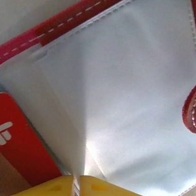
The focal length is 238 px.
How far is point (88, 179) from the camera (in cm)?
8.4
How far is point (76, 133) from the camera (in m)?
0.090
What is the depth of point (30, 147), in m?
0.083
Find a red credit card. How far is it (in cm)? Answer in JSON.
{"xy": [9, 144], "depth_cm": 8.0}
